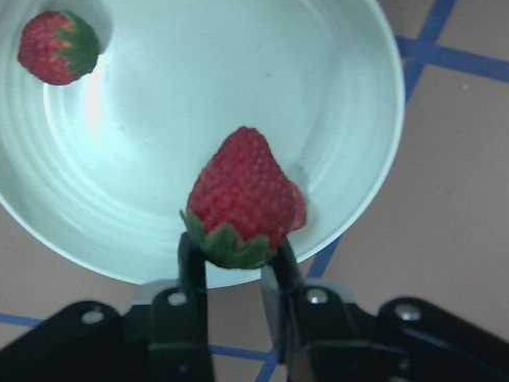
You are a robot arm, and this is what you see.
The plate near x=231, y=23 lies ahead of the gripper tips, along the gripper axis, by 7.4 centimetres.
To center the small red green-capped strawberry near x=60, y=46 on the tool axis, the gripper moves 6.9 centimetres to the left and 6.8 centimetres up.
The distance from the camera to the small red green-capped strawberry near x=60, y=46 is 19.6 centimetres.
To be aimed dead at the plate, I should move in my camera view up.
